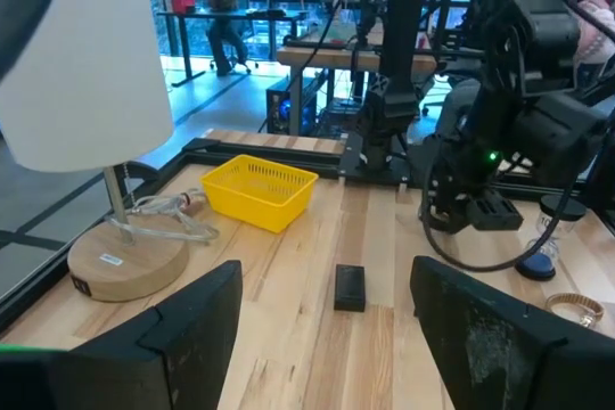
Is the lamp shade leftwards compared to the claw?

Yes.

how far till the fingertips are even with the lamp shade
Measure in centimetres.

22.7

